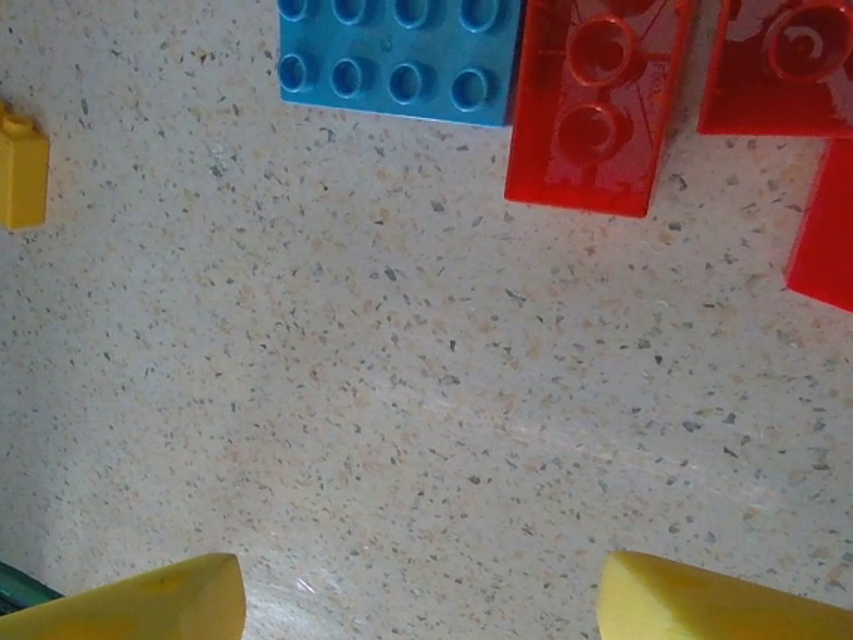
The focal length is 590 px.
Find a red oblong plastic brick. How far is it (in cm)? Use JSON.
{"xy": [603, 60], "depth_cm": 11.9}
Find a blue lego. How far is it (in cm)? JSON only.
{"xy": [413, 58], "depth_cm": 13.6}
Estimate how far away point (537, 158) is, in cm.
13.0
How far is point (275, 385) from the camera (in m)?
0.223
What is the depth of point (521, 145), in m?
0.130
